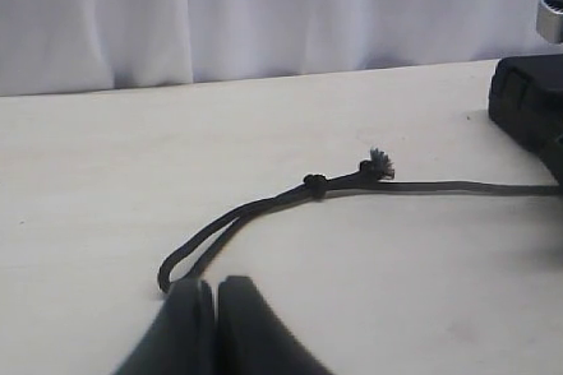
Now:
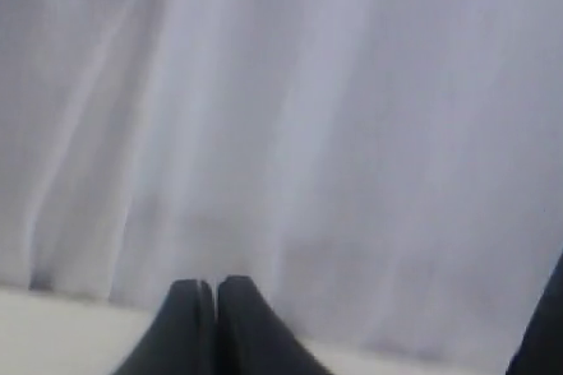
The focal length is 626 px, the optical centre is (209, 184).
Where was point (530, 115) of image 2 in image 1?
out of view
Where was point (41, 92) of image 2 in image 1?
out of view
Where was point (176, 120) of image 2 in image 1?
out of view
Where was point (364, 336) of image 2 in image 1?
[472, 49]
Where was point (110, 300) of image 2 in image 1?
[195, 82]
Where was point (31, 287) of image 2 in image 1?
[115, 87]
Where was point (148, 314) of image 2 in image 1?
[237, 85]
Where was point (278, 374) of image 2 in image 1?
on the gripper
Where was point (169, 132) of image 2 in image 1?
out of view
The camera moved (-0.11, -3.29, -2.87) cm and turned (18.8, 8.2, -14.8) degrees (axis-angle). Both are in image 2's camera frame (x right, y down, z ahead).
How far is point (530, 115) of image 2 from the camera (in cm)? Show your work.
Match in image 1: out of view, so can't triangulate
Depth ≈ 71.9 cm
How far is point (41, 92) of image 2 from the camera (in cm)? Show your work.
Match in image 1: out of view, so can't triangulate
Depth ≈ 62.6 cm
